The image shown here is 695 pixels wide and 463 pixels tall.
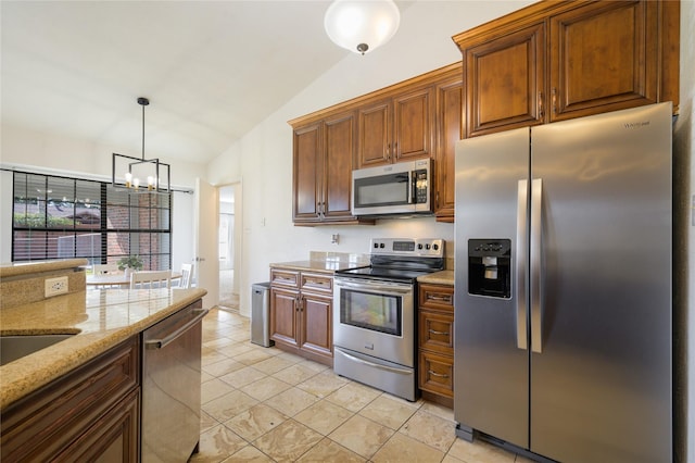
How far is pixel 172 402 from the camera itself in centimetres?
139

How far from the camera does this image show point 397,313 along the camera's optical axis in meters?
2.33

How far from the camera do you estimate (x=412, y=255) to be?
288 centimetres

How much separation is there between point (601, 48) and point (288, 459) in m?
2.84

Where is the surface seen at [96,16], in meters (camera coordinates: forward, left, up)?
(2.51, 2.05, 1.75)

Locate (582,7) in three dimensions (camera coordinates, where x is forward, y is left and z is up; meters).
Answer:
(1.70, -1.30, 1.24)

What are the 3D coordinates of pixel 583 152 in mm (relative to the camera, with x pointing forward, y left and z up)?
(1541, -1186, 395)

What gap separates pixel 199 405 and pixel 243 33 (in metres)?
3.13

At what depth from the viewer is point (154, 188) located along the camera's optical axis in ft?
12.1

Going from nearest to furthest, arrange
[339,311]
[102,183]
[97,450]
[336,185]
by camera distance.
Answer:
[97,450] < [339,311] < [336,185] < [102,183]

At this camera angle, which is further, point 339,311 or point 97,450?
point 339,311

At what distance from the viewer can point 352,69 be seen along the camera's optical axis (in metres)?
3.55

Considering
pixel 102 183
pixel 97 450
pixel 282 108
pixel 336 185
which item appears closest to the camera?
pixel 97 450

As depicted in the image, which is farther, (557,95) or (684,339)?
(557,95)

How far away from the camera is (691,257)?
1.34 metres

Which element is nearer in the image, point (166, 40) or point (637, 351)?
point (637, 351)

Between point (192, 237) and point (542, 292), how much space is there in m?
6.31

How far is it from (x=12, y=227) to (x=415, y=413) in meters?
5.48

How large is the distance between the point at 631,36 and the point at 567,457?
2193 mm

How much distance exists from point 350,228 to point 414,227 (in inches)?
31.6

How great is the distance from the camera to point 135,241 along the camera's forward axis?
558cm

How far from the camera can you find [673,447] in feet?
4.84

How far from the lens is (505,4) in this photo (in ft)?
8.48
